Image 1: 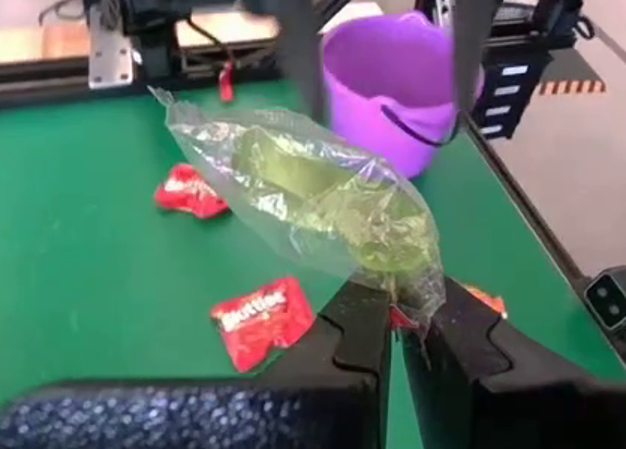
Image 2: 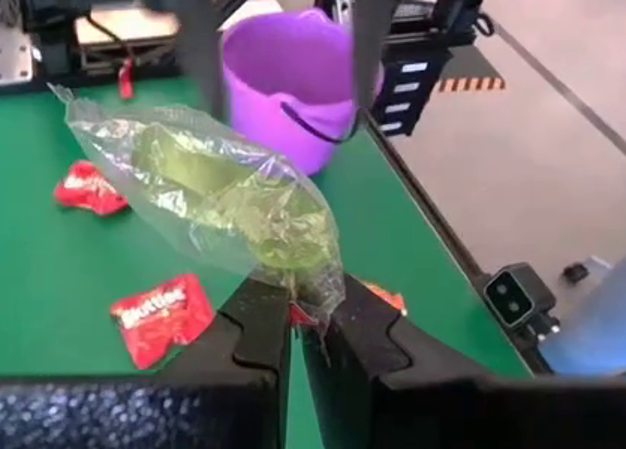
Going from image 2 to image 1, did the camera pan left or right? left
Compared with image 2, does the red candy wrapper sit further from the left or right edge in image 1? left
